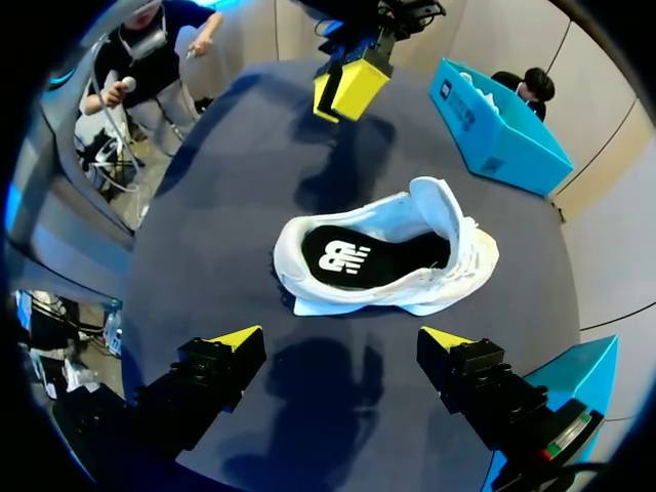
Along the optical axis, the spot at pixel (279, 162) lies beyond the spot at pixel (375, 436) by 14.2 cm.
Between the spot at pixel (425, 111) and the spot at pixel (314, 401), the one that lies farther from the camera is the spot at pixel (425, 111).
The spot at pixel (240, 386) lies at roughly 7.7 cm from the camera.
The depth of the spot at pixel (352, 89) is 10.9 cm.
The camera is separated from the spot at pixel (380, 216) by 21.0 cm.
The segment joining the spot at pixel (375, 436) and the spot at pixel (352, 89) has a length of 34.8 cm.
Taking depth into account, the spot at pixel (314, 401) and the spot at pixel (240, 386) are 17.7 cm apart.
